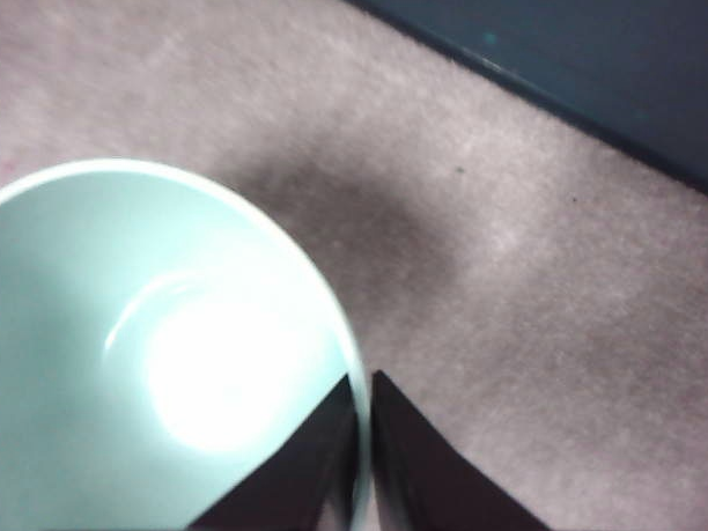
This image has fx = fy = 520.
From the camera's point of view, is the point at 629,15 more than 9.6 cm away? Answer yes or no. yes
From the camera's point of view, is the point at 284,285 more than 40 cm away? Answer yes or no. no
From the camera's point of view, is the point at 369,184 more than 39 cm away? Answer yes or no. no
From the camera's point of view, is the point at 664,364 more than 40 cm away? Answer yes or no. no
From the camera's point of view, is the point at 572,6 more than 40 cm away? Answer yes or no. no
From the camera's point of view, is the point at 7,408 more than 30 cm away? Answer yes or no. no
